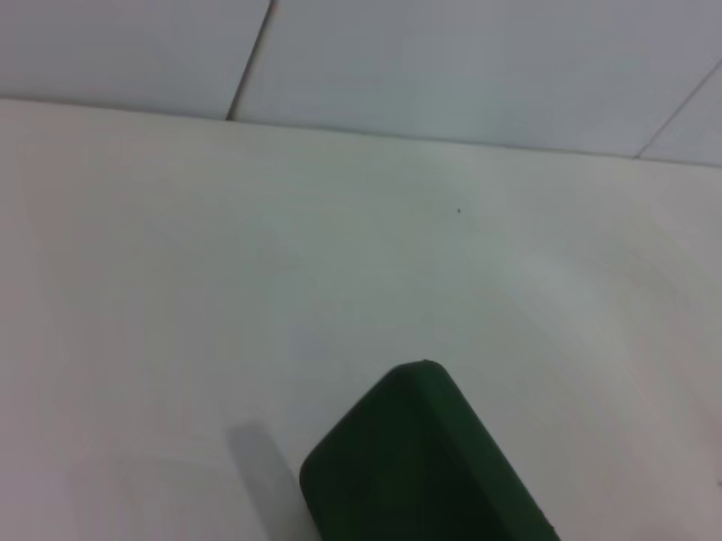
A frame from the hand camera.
distance the spot at (618, 207) and the spot at (197, 328)
I need it in centimetres. 37.5 cm
Which of the spot at (269, 275) and the spot at (618, 207) is at the greater distance from the camera? the spot at (618, 207)
distance camera the spot at (197, 328)
I need it in centimetres. 27.7 cm
depth from camera for the spot at (672, 446)
I need it in centimetres. 35.1 cm
If I'm looking through this camera, how far away is the spot at (190, 338)? I need it in centimetres. 27.2 cm
I'm wondering how far the spot at (486, 326) is from the spot at (672, 446). I need it in centimetres. 11.1 cm
Which is the more faraway one, the spot at (486, 326) or the spot at (645, 71)? the spot at (645, 71)
Please estimate how far the spot at (269, 275) lies from the spot at (645, 71). I need it in centimetres. 35.7 cm
